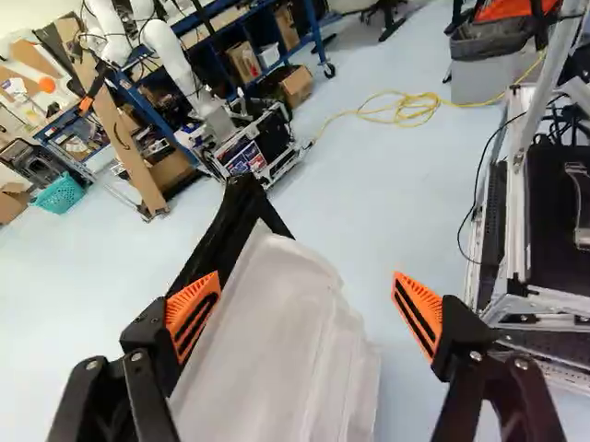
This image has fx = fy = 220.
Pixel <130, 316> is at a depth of 1.3 m.
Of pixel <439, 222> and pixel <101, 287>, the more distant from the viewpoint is pixel <101, 287>.
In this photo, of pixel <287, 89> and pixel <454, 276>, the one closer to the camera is pixel <454, 276>.
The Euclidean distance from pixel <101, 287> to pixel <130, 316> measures 0.5 m.
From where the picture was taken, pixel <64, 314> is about 1.6 m away.
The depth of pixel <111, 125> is 1.6 m.
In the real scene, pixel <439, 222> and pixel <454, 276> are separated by 0.3 m, point to point.
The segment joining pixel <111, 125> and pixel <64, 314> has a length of 1.4 m.
